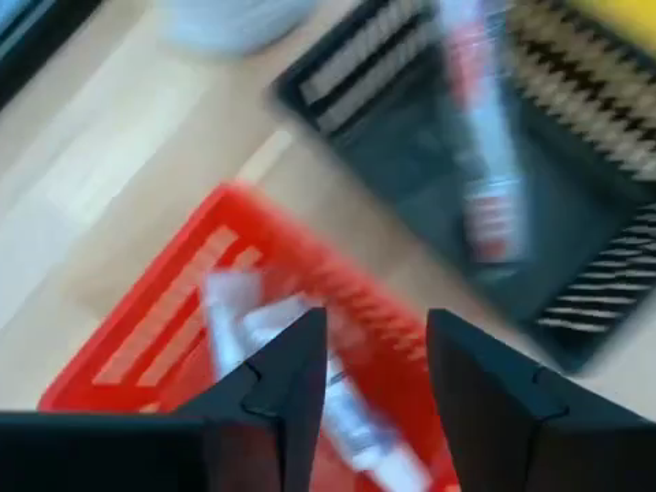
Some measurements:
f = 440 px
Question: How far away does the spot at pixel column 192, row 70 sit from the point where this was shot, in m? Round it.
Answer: About 0.25 m.

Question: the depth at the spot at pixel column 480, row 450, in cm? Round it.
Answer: It's roughly 7 cm from the lens.

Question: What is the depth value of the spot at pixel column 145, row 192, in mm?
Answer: 237 mm, roughly.

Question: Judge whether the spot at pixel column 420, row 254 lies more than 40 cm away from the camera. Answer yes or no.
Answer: no

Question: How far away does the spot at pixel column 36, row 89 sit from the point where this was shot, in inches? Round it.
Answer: Close to 10 in.

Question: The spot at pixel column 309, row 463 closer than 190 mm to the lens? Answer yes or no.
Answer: yes

